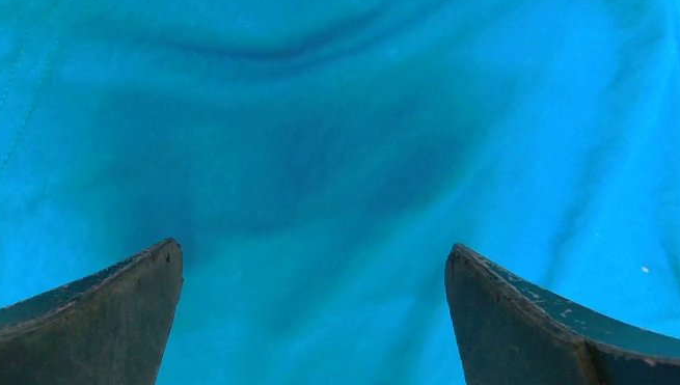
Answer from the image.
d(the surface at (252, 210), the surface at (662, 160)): 20cm
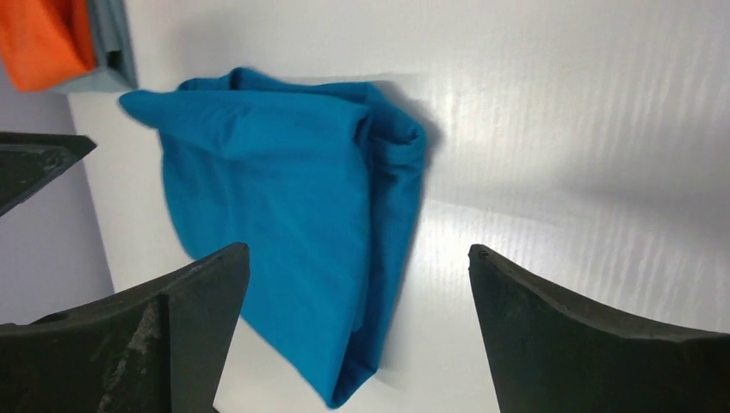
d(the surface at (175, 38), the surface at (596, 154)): 37cm
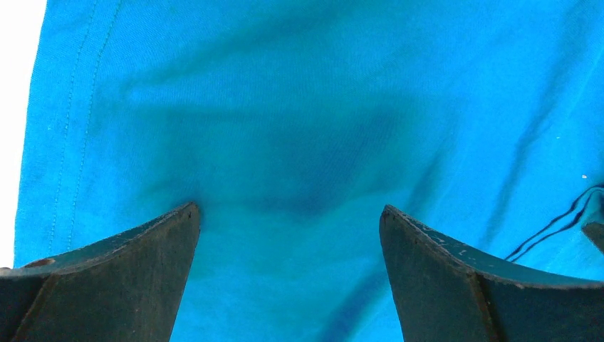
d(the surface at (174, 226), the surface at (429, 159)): 14cm
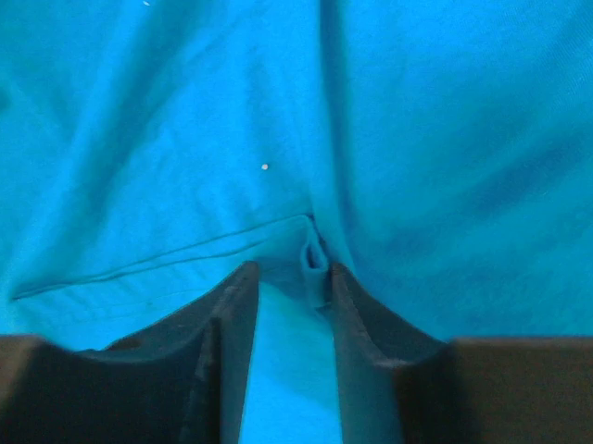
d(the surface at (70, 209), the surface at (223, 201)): 6cm
